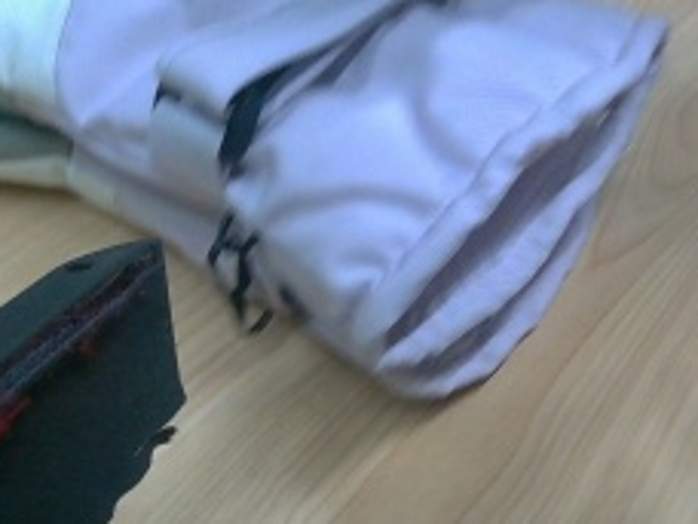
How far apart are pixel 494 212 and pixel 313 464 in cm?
6.8

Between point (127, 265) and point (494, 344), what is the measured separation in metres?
0.103

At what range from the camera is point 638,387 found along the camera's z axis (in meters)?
0.155

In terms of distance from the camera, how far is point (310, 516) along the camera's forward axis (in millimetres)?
140

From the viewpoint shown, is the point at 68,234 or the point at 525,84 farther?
the point at 68,234

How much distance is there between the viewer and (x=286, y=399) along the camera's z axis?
0.163 m

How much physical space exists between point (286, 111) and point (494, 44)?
0.049 metres

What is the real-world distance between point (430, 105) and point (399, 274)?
0.037 metres

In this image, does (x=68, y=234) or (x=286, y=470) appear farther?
(x=68, y=234)

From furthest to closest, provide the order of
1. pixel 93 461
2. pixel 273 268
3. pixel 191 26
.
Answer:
pixel 191 26 > pixel 273 268 > pixel 93 461

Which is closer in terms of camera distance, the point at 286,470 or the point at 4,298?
the point at 286,470

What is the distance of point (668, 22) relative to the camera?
30.9 cm

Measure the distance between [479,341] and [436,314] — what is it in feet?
0.073

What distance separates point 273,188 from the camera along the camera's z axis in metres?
0.137

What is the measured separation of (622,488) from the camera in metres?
0.136

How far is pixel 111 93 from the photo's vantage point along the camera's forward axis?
17.4cm

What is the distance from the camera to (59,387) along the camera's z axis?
70mm

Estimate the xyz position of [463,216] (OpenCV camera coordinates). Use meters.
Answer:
(0.023, -0.009, 0.128)

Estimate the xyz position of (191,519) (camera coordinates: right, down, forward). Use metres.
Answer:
(-0.032, 0.053, 0.143)

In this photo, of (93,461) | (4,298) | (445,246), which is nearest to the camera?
(93,461)

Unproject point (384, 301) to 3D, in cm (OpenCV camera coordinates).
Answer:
(0.7, 0.7, 12.7)

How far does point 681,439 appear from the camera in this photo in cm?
14.3

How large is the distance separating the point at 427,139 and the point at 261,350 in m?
0.074
